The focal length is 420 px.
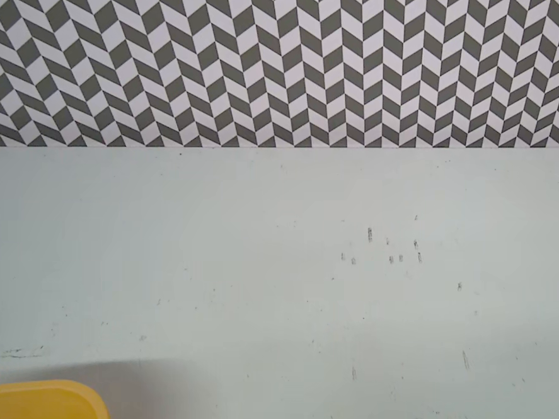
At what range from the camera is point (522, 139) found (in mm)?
558

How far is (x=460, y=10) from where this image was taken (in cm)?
47.2

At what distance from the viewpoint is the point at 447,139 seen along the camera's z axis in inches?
22.72

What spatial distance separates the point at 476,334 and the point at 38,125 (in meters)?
0.60

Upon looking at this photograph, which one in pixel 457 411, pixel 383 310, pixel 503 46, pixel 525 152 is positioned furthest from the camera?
pixel 525 152

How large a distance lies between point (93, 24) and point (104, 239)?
0.23 m

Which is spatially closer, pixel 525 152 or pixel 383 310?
pixel 383 310

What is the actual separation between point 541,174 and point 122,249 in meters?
0.52

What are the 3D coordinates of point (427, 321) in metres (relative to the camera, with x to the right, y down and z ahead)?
(0.142, 0.101, 0.383)

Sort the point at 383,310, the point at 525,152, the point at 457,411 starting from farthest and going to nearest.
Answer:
the point at 525,152 > the point at 383,310 > the point at 457,411

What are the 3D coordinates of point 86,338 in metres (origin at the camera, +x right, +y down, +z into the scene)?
(-0.158, 0.105, 0.424)

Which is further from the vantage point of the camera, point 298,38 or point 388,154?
point 388,154

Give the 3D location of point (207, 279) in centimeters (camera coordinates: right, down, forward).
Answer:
(-6.5, 6.6, 45.6)

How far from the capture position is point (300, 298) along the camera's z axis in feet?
1.39

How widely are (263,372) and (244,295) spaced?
0.08m

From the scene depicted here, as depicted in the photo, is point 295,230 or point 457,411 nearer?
point 457,411

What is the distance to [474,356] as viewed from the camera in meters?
0.35

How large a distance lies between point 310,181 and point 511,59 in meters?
0.30

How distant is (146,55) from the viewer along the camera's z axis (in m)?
0.57

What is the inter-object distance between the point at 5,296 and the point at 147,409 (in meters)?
0.19

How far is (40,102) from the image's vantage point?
638mm

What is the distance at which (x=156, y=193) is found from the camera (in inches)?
21.98

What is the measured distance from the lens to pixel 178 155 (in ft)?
2.00
